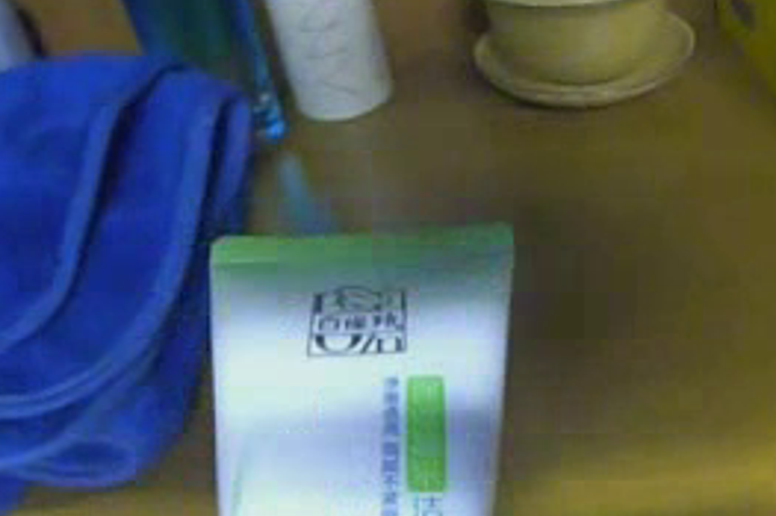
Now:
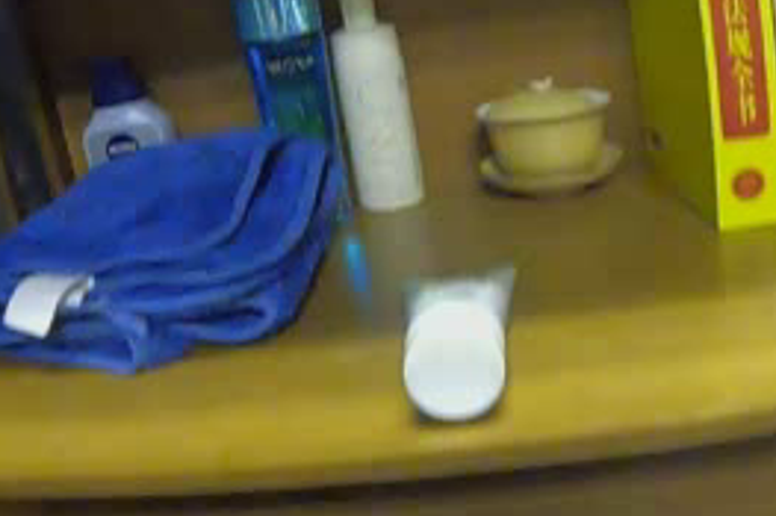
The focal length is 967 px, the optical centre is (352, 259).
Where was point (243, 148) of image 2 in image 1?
[80, 116]
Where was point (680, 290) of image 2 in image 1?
out of view
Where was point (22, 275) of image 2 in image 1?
out of view
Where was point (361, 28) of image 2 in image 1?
out of view
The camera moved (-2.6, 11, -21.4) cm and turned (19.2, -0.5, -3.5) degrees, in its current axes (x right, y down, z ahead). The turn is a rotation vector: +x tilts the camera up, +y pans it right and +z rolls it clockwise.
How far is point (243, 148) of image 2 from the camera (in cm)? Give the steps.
Match in image 1: (80, 116)
Lens distortion: too large to triangulate
Estimated depth ≈ 50.9 cm
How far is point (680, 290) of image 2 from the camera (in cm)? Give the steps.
Match in image 1: out of view, so can't triangulate
Estimated depth ≈ 42.7 cm
